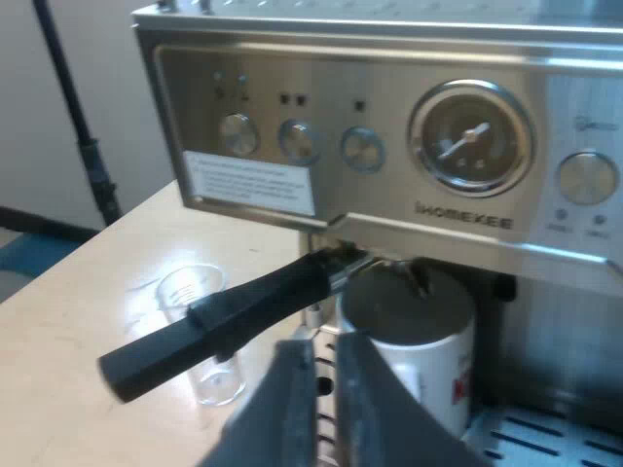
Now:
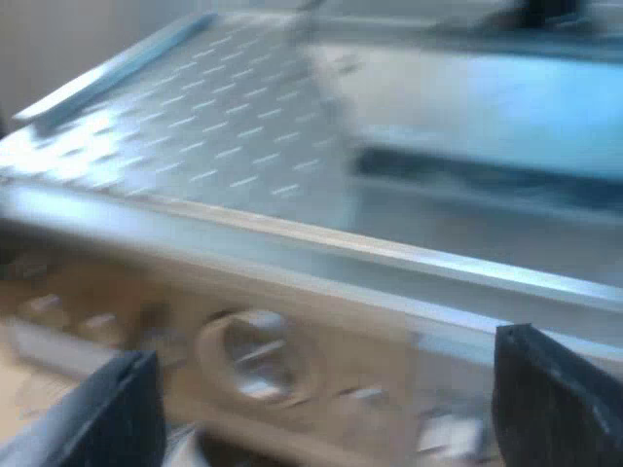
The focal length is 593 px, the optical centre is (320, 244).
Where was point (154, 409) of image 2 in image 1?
on the gripper
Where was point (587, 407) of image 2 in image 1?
on the gripper
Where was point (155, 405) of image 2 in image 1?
on the gripper
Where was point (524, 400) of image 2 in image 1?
on the gripper
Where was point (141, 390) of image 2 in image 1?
on the gripper
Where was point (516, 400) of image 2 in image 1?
on the gripper
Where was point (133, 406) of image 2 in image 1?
on the gripper
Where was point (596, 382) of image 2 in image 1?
on the gripper
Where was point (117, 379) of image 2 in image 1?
on the gripper
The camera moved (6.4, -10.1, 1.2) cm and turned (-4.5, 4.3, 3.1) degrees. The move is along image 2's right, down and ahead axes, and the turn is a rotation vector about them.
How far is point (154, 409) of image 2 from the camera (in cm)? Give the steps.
Same point in image 1: it moves with the camera, so can't triangulate
Depth by eye ≈ 10.7 cm
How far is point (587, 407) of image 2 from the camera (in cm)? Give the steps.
Same point in image 1: it moves with the camera, so can't triangulate
Depth by eye ≈ 8.4 cm
